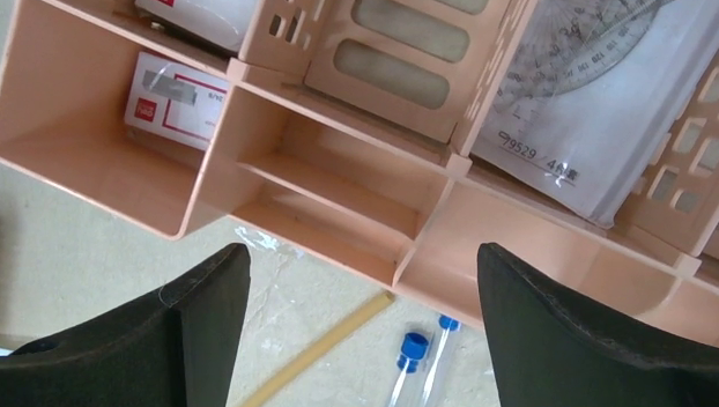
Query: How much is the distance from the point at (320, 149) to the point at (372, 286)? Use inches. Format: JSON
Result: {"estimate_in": 3.1}
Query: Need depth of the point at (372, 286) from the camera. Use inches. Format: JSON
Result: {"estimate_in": 10.5}
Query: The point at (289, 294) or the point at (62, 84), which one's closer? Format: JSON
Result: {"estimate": "point at (62, 84)"}
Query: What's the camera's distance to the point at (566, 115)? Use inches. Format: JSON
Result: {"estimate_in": 8.2}
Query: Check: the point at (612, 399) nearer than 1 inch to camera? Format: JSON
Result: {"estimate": false}
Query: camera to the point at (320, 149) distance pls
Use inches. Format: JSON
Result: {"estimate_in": 9.7}
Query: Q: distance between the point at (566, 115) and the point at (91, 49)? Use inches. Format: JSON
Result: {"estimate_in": 8.0}
